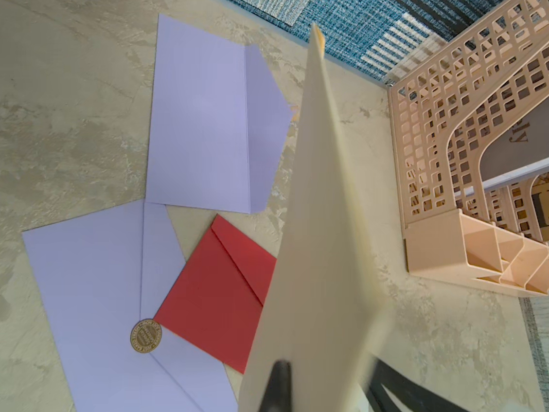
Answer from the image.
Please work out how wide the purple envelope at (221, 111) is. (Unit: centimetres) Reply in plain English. About 15.0 cm across.
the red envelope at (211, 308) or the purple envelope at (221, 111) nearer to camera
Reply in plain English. The red envelope is in front.
